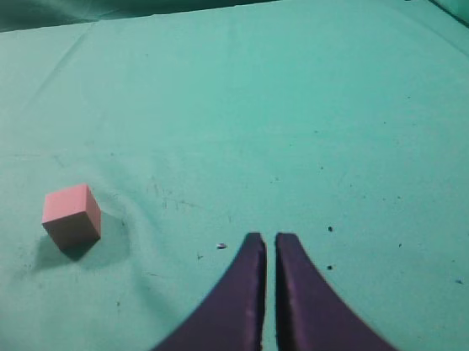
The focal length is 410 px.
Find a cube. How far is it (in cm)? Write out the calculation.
Location: (71, 212)
Endpoints: (42, 225), (100, 209)
Apparent size = √((100 - 42)² + (225 - 209)²) = 60 px
True size ≈ 4.2 cm
Depth = focal length × true size / apparent size = 410 × 4.2 / 60 = 28.7 cm
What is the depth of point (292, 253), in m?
0.100
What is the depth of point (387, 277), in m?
0.253
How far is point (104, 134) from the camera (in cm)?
41.4
